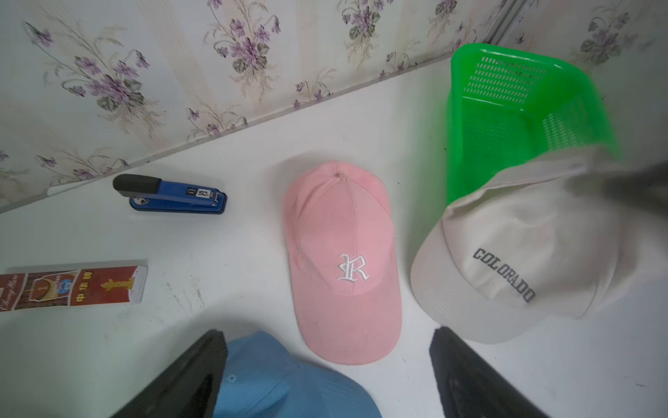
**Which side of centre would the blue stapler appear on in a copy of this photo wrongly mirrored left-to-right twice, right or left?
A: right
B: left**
B

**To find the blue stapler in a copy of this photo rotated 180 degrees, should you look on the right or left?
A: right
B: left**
A

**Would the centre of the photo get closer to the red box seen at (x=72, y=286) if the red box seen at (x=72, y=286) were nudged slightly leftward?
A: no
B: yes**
A

